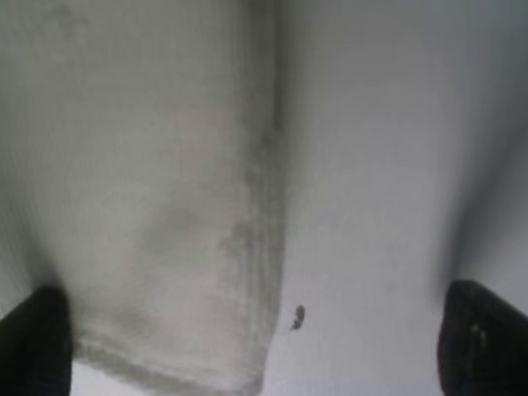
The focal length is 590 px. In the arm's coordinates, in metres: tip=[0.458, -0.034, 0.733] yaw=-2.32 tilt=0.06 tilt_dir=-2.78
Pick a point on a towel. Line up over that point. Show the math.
Towel: at (138, 150)
Spot straight below the gripper: (246, 309)
Gap right in the image: about -0.019 m
Gap up in the image: about 0.038 m
Image right, in the arm's axes = (cos(yaw), sin(yaw)) = (cos(-2.32), sin(-2.32)) = (-0.681, -0.732)
Image up, in the arm's axes = (-sin(yaw), cos(yaw)) = (0.732, -0.681)
Move = gap right * image right + gap up * image up = -0.019 * (-0.681, -0.732) + 0.038 * (0.732, -0.681) = (0.041, -0.012) m
New position = tip + move = (0.458, -0.034) + (0.041, -0.012) = (0.499, -0.046) m
Length of the move = sqrt(0.041^2 + (-0.012)^2) = 0.043 m
Lined up before moving (within 0.02 m)? 0.043 >= 0.02, so no
